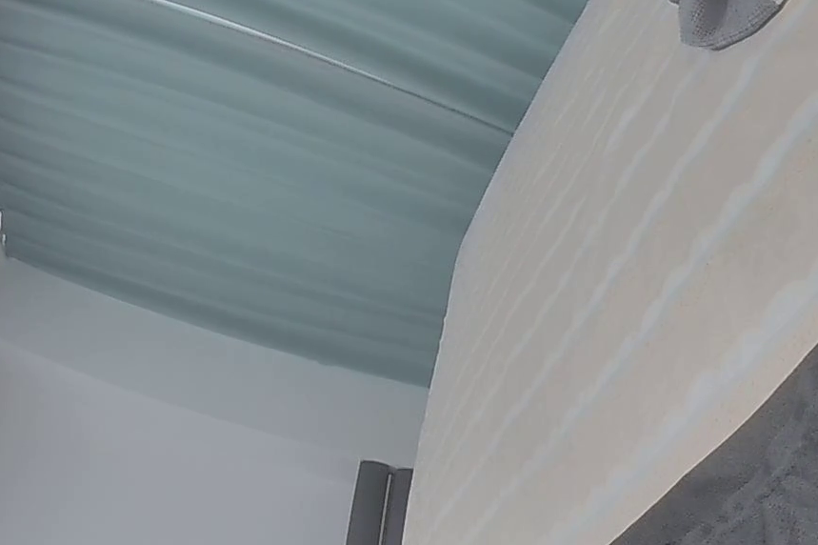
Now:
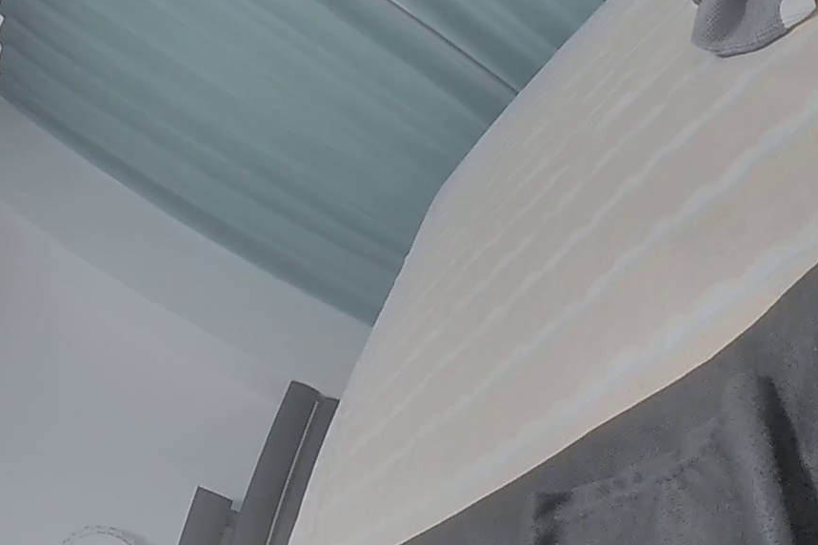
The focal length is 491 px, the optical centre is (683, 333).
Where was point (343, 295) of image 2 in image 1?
[395, 364]
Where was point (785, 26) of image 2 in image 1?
[776, 2]
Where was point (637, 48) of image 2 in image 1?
[624, 61]
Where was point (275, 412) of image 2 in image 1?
[352, 494]
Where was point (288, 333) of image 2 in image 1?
[348, 416]
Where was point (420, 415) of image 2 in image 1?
[498, 476]
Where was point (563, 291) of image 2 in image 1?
[616, 325]
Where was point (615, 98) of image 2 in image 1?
[617, 117]
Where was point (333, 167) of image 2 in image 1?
[354, 248]
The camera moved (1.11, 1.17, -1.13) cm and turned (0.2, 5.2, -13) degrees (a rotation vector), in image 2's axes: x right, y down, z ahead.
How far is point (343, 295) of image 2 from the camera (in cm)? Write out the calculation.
Same point in image 1: (395, 364)
Lens distortion: too large to triangulate
Depth ≈ 224.8 cm
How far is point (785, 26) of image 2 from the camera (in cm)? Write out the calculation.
Same point in image 1: (776, 2)
Lens distortion: too large to triangulate
Depth ≈ 28.1 cm
